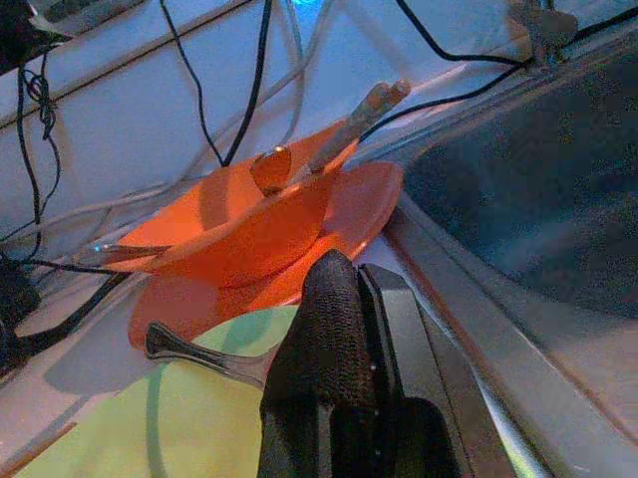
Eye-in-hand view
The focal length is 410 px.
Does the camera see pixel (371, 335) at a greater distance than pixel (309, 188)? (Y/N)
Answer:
N
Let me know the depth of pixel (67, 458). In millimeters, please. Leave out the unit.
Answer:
189
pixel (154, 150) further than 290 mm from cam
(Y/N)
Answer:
Y
